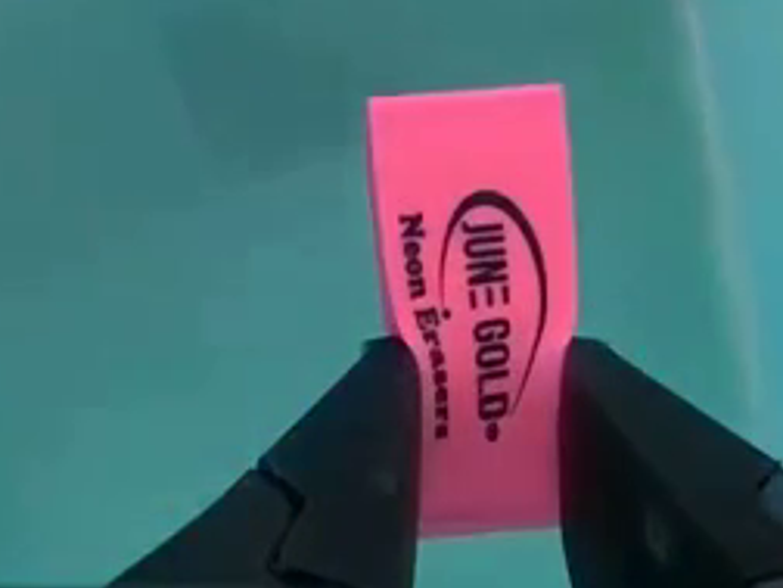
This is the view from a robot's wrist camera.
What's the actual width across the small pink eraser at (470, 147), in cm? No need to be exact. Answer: Looks like 2 cm.
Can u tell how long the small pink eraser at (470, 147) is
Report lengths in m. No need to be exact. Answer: It's about 0.04 m long.
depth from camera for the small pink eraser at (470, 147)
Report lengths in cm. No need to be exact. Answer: 10 cm from the camera.
